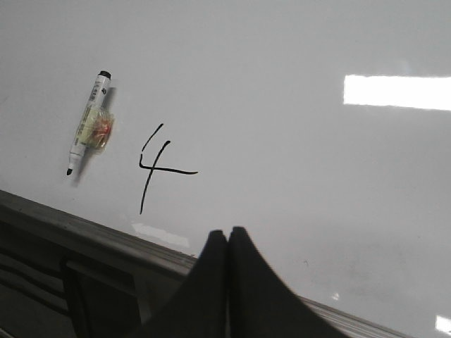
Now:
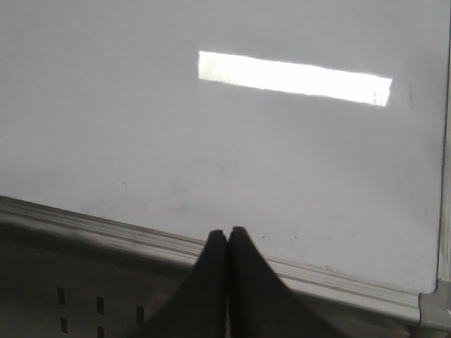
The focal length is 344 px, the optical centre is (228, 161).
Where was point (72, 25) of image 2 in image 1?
[257, 122]
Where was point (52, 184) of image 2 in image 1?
hidden
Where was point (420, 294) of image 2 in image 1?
out of view
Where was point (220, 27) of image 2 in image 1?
[391, 113]
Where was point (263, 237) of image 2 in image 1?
[450, 332]
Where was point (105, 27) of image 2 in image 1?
[283, 122]
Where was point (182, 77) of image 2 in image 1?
[354, 164]
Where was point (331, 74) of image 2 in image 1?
out of view
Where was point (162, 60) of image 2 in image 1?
[334, 149]
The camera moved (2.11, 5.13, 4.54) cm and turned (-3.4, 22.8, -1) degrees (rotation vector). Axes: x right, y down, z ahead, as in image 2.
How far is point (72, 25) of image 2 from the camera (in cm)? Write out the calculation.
In image 1: (257, 122)
Lens distortion: small
Corrected for the turn = (257, 122) rotated by (3.4, -22.8, 1) degrees = (117, 98)
Shift in y = 98 - 25 = 73 px
Pixels from centre = 98 - 161 = -63 px
Depth = (focal length × move down - pixels from centre × move ahead) / shift = (344 × 5.13 - (-63) × 4.54) / 73 = (1764.72 - (-286.02)) / 73 = 2050.74 / 73 = 28.1 cm
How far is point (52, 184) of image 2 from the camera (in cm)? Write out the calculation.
In image 1: hidden, so can't triangulate
Estimated depth ≈ 25.5 cm
